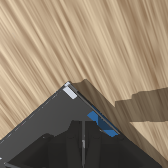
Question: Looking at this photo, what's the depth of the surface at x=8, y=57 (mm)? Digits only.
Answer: 139

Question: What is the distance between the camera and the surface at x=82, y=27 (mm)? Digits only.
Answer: 130

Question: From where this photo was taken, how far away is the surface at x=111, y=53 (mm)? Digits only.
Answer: 137

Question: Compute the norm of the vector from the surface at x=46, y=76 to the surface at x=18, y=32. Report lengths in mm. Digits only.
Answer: 39

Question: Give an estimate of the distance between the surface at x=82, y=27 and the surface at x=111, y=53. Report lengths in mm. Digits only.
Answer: 29

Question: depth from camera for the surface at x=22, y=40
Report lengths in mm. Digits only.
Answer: 133

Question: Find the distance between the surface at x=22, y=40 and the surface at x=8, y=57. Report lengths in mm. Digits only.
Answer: 18

